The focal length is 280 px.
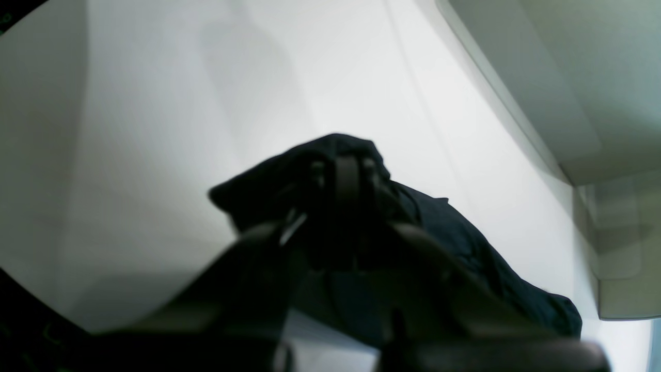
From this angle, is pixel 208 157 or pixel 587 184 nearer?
pixel 208 157

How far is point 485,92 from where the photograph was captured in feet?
2.00

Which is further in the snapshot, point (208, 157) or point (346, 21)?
point (346, 21)

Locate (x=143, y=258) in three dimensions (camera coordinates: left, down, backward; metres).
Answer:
(0.143, 0.052, -0.207)

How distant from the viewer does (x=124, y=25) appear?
0.24m

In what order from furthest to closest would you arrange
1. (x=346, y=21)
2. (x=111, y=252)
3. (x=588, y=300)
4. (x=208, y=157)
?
1. (x=588, y=300)
2. (x=346, y=21)
3. (x=208, y=157)
4. (x=111, y=252)

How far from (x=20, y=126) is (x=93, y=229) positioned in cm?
8.5

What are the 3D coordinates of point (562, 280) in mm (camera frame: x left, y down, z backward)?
(-482, 196, -593)

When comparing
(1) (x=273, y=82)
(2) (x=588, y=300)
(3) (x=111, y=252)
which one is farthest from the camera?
(2) (x=588, y=300)

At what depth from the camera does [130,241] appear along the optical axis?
8.08 inches

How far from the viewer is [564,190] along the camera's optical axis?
0.73 meters

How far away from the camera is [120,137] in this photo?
0.716 ft

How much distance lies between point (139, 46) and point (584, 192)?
3.542 ft

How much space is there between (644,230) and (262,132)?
985 mm

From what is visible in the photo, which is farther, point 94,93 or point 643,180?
point 643,180

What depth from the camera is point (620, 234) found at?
0.74 metres

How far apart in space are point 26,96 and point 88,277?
13.5 cm

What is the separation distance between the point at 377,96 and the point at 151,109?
0.925ft

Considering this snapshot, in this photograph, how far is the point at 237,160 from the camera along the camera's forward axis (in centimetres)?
26.5

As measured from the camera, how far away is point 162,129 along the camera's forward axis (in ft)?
0.77

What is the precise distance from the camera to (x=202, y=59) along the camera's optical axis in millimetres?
272

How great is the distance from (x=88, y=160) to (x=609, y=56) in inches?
33.91

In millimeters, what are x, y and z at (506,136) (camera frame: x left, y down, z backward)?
(-373, -115, -613)
